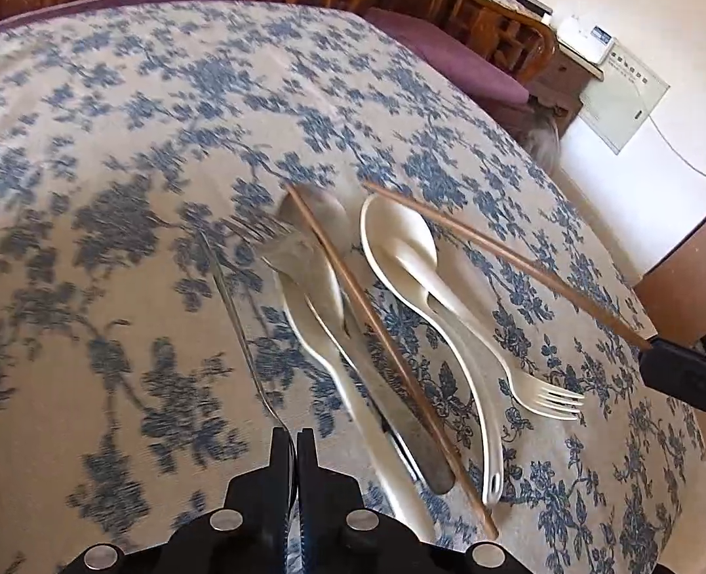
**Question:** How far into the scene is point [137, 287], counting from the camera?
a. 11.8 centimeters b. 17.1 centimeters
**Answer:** b

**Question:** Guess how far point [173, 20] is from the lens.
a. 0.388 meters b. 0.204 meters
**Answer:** a

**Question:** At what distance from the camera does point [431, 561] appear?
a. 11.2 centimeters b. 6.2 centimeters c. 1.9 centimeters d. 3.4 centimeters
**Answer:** b

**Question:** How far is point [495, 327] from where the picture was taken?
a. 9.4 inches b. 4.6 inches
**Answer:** a

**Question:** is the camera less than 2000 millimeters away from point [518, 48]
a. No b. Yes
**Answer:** b

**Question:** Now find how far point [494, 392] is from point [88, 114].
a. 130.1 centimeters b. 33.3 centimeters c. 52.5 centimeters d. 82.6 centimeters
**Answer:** b

